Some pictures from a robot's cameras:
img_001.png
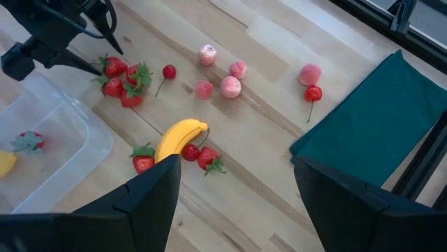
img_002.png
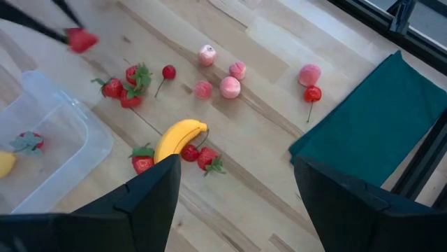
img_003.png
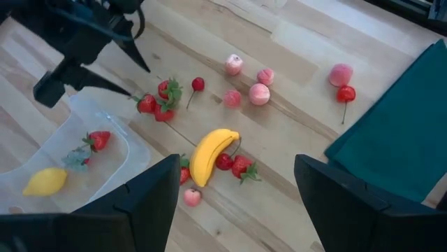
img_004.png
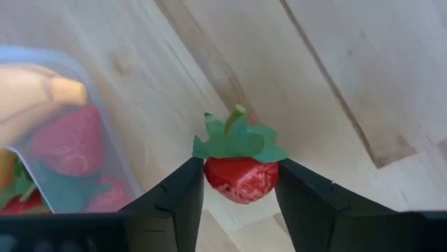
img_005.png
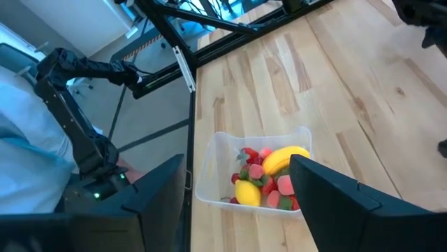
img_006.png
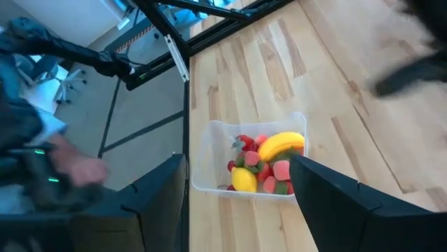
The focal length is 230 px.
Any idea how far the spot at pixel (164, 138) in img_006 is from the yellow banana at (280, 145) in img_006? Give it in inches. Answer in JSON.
{"estimate_in": 65.5}
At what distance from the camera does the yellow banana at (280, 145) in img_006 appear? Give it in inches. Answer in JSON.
{"estimate_in": 16.0}
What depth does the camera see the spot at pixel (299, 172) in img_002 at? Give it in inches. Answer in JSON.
{"estimate_in": 4.1}
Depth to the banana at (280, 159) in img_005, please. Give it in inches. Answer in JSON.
{"estimate_in": 16.1}
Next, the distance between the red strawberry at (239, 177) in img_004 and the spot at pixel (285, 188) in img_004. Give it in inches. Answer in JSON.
{"estimate_in": 0.8}
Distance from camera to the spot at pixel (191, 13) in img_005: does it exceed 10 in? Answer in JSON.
{"estimate": true}
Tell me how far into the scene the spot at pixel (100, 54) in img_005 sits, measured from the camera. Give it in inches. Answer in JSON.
{"estimate_in": 167.8}
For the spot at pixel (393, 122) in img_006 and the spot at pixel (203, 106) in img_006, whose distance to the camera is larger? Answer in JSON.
{"estimate": "spot at pixel (203, 106) in img_006"}
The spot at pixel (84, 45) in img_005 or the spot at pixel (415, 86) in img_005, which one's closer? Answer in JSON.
{"estimate": "spot at pixel (415, 86) in img_005"}
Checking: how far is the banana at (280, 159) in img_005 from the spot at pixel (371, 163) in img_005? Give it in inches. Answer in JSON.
{"estimate_in": 5.7}
